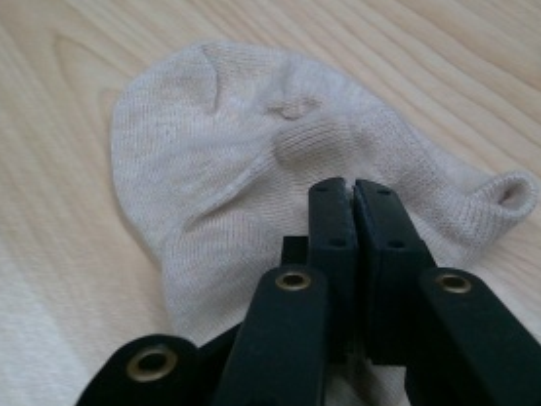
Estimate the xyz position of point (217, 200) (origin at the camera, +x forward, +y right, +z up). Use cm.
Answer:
(10.0, -1.2, 0.1)

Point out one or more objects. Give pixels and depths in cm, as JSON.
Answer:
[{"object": "beige sock", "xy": [223, 151], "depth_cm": 10.6}]

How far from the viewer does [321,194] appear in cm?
9.3

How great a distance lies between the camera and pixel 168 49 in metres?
0.149

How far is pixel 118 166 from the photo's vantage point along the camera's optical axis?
112 mm

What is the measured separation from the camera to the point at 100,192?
120 millimetres

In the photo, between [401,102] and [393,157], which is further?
[401,102]

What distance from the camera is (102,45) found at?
15.0cm

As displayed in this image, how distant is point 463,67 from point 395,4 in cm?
3.9

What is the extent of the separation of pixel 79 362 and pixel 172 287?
0.031m

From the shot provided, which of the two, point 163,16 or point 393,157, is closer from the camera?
point 393,157

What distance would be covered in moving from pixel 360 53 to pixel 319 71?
3.2 centimetres

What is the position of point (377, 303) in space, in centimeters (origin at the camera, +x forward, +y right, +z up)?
(7.4, 1.9, -1.8)

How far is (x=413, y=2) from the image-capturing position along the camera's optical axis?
0.529 ft

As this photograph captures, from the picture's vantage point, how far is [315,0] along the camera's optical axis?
161mm

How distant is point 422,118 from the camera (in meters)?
0.134

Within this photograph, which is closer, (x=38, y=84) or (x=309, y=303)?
(x=309, y=303)

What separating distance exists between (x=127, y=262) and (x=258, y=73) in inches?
2.54
